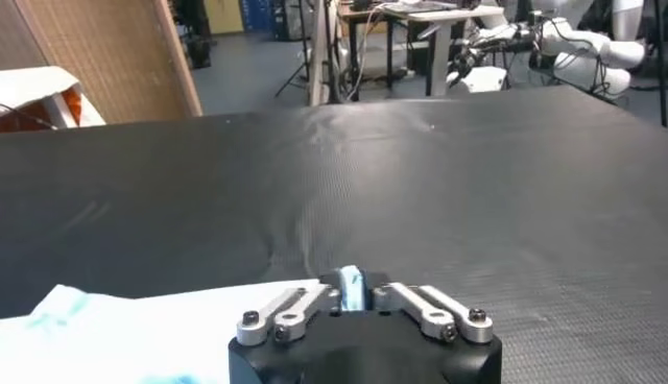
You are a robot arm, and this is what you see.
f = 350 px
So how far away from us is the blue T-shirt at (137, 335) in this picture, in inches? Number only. 9.2
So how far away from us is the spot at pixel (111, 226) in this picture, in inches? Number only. 11.9
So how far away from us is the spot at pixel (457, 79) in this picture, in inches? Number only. 66.8
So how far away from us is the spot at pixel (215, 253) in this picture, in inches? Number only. 10.4
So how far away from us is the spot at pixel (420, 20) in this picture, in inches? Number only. 50.4
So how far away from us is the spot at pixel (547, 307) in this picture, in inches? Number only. 8.0
